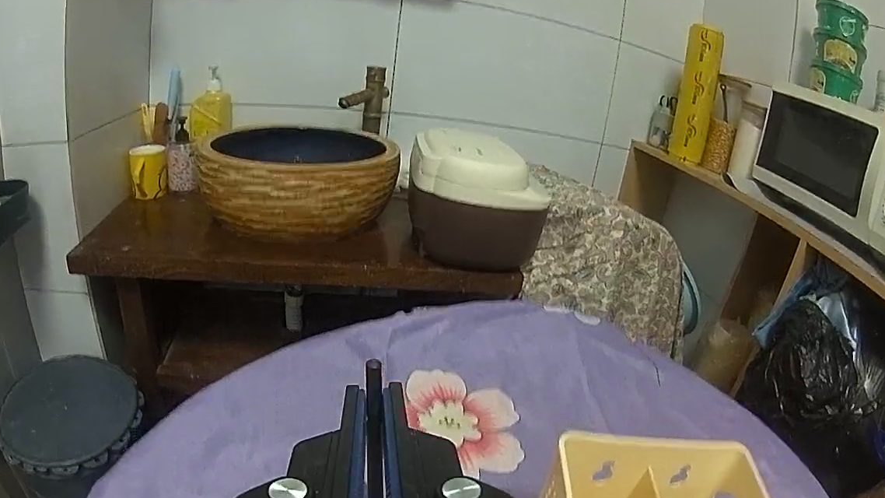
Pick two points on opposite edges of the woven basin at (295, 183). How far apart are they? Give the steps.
Actual span ≈ 34.6 cm
Edge pixels: (197, 184), (395, 184)
Span in the image = 395 − 197 = 198 px
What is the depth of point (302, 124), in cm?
109.3
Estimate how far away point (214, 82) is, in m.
0.975
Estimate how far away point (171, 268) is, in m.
0.730
